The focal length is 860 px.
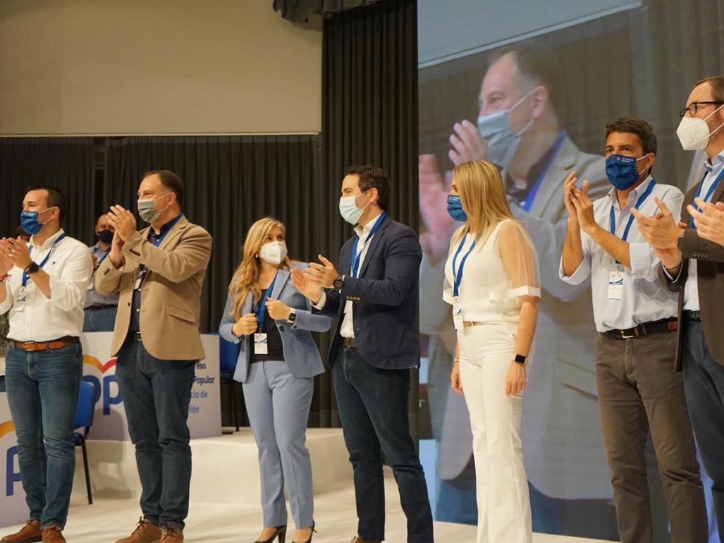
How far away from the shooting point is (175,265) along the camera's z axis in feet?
12.3

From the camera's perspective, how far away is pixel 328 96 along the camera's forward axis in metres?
8.42

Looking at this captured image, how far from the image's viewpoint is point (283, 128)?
8628 millimetres

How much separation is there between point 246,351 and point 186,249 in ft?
1.73

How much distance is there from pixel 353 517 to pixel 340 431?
1.69 m

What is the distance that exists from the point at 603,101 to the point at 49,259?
9.14 ft

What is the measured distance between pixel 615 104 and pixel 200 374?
3.57m

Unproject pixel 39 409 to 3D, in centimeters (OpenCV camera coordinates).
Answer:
(-152, 65, 410)

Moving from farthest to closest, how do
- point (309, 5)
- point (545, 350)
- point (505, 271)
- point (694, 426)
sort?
point (309, 5) → point (545, 350) → point (505, 271) → point (694, 426)

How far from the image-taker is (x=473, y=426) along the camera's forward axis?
10.1 ft

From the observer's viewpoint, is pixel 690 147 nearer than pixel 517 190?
Yes

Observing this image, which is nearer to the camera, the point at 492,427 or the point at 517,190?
the point at 492,427

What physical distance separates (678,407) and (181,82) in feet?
23.0

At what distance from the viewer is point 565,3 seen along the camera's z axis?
4405 mm

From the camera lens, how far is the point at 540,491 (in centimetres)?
436

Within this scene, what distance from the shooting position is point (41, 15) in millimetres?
8843

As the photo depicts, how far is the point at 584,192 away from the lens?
9.06ft

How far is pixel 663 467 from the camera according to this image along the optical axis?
278 centimetres

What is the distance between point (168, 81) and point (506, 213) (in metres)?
6.32

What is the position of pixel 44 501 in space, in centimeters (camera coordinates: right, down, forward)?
(-153, 111, 420)

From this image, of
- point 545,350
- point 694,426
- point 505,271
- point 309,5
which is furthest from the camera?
point 309,5

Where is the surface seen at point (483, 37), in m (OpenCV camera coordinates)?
(0.67, -1.29, 4.73)

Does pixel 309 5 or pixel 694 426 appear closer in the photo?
pixel 694 426
